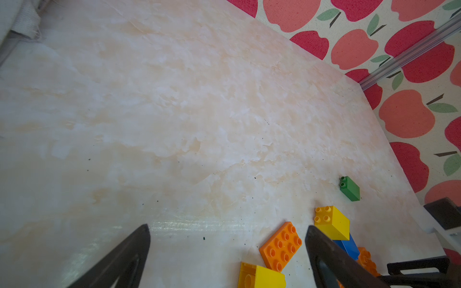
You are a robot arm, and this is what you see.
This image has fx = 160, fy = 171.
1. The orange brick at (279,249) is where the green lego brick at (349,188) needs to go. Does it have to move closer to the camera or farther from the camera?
Closer
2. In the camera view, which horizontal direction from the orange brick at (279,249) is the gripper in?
Left
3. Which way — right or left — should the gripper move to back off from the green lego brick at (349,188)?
Left
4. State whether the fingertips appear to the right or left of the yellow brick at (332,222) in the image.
Left
